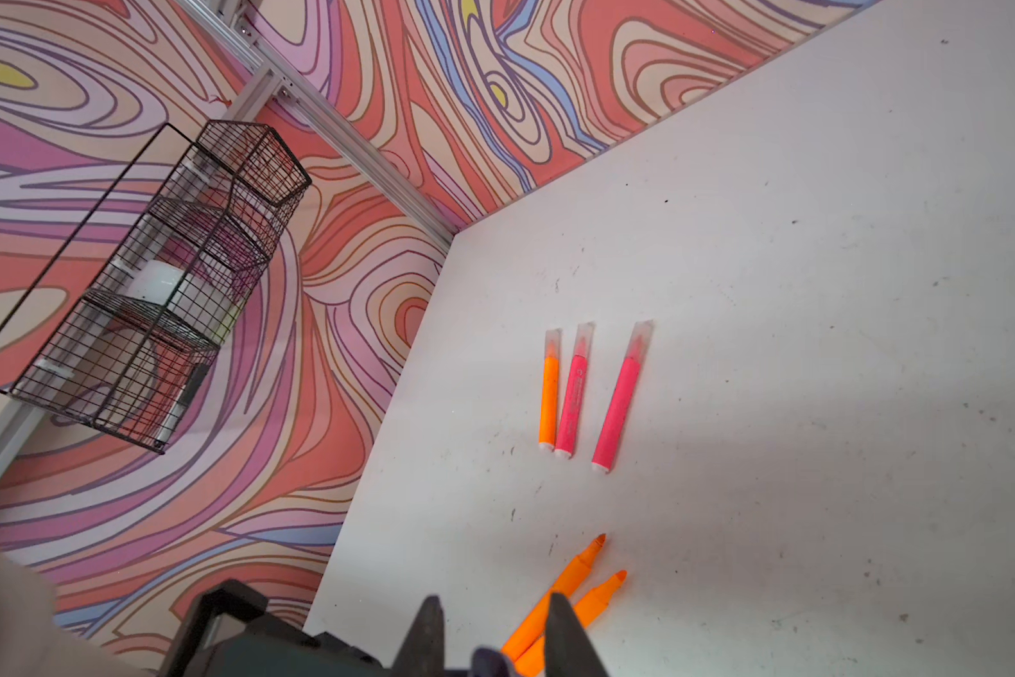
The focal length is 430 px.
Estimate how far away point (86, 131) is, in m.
0.524
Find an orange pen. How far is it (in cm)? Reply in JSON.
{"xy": [579, 567], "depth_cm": 33.1}
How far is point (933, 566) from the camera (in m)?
0.214
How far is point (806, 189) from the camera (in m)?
0.362
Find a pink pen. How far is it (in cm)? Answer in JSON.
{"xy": [622, 398], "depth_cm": 37.9}
